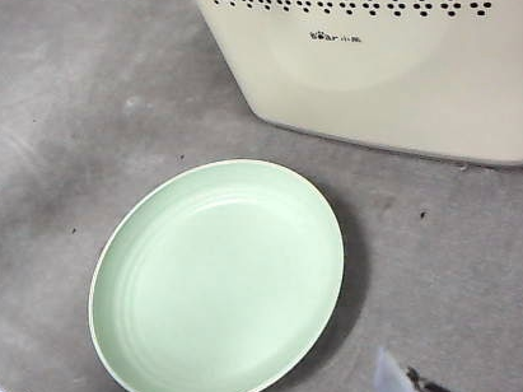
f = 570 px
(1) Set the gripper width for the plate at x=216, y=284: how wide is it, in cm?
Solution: The plate at x=216, y=284 is approximately 19.6 centimetres in width.
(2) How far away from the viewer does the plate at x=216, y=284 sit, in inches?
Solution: In camera coordinates, the plate at x=216, y=284 has a depth of 16.8 inches.
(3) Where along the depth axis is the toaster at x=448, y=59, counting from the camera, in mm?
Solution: The toaster at x=448, y=59 lies at roughly 306 millimetres from the camera.
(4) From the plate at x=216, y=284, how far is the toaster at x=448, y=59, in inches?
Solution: Straight-line distance, the plate at x=216, y=284 to the toaster at x=448, y=59: 8.2 inches.
